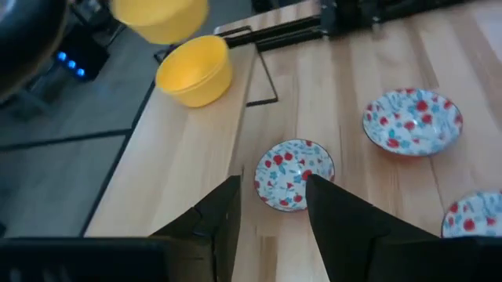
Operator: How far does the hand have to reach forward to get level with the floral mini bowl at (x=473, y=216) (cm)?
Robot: 14.9
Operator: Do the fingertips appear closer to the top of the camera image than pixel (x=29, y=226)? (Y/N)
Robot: Y
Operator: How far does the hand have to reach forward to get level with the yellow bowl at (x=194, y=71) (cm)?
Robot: 34.4
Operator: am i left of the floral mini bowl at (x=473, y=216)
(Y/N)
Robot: Y
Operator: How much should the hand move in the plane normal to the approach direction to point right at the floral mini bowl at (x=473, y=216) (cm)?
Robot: right 24.5; down 12.3
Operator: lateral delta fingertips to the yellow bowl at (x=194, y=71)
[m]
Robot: left 0.110
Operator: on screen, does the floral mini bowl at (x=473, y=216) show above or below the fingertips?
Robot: below
